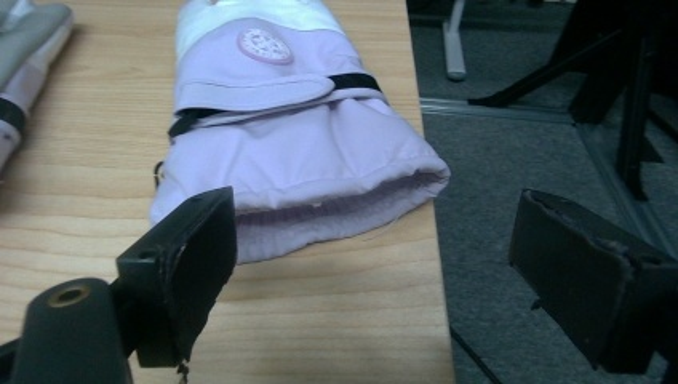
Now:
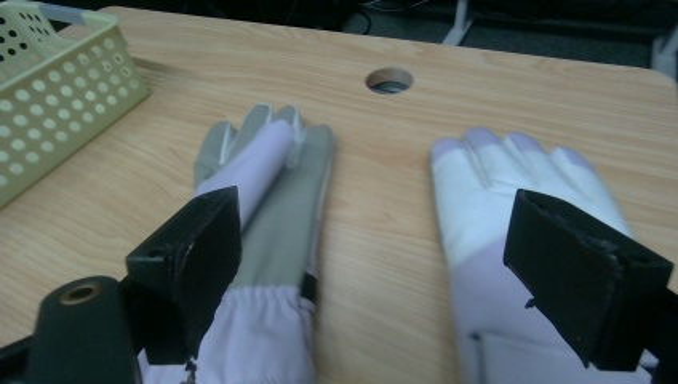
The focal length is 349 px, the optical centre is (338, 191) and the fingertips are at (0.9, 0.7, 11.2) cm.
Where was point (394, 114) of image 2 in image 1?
[154, 4]
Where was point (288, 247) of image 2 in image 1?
out of view
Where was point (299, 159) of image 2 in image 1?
[17, 24]
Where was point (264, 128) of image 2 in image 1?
out of view
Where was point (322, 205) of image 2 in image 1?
[47, 62]
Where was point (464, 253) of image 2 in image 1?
[186, 50]
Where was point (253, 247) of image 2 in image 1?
out of view
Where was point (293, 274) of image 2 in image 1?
out of view
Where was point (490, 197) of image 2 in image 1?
[215, 7]
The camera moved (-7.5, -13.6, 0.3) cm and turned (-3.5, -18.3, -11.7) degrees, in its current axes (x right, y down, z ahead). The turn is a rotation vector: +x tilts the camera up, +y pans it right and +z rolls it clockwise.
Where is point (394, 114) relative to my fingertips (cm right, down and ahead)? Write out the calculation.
Same point in image 1: (154, 4)
Lens distortion: small
Without the rotation = (154, 4) rotated by (3.5, 18.3, 11.7) degrees = (315, -27)
Parallax in y = -27 - 114 = -141 px
Pixels from centre = -27 - 191 = -218 px
Depth = (focal length * move down - pixels from centre * move ahead) / parallax = (349 * (-13.6) - (-218) * 0.3) / (-141) = (-4746.4 - (-65.4)) / (-141) = -4681 / (-141) = 33.2 cm
Right of the camera = (x - centre x) * depth / focal length = (394 - 338) * 33.2 / 349 = 5.3 cm
Down from the camera = (y - centre y) * depth / focal length = (114 - 191) * 33.2 / 349 = -7.3 cm
From the fingertips = (right, down, depth) - fingertips = (5.3, -7.3, 33.2) - (0.9, 0.7, 11.2) = (4.4, -8.0, 22.0) cm
Between the fingers? no
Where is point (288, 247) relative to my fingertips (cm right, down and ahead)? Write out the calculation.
Same point in image 1: out of view, so can't triangulate
Estimated depth ≈ 21.8 cm
Right of the camera = (x - centre x) * depth / focal length = (288 - 338) * 21.8 / 349 = -3.1 cm
Down from the camera = (y - centre y) * depth / focal length = (247 - 191) * 21.8 / 349 = 3.5 cm
From the fingertips = (right, down, depth) - fingertips = (-3.1, 3.5, 21.8) - (0.9, 0.7, 11.2) = (-4.0, 2.8, 10.6) cm
Between the fingers? no
